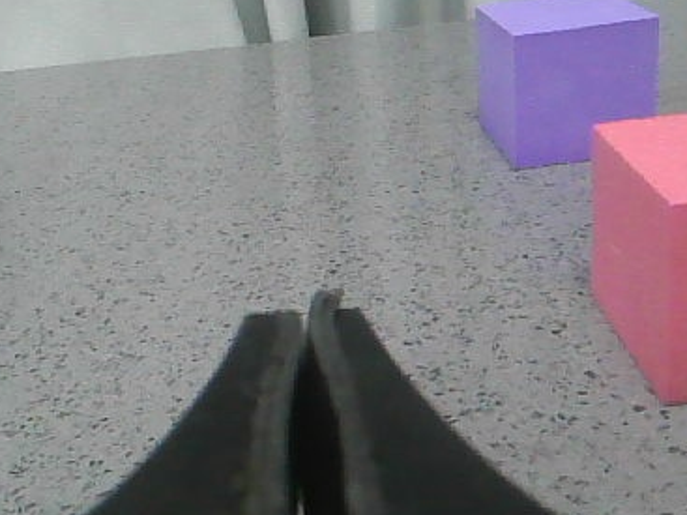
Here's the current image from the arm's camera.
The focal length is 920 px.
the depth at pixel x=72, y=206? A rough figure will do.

Estimated at 40 cm.

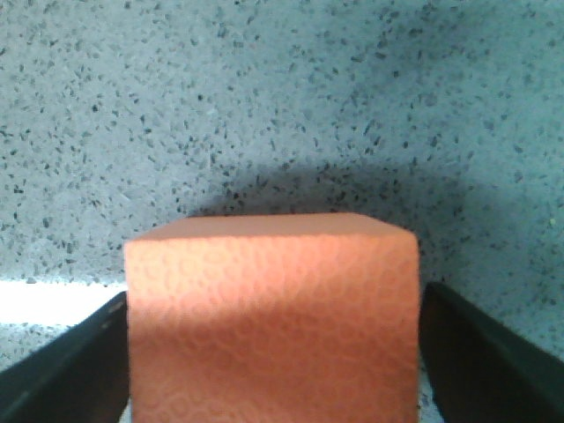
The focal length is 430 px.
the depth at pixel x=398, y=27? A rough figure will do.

Estimated at 15 cm.

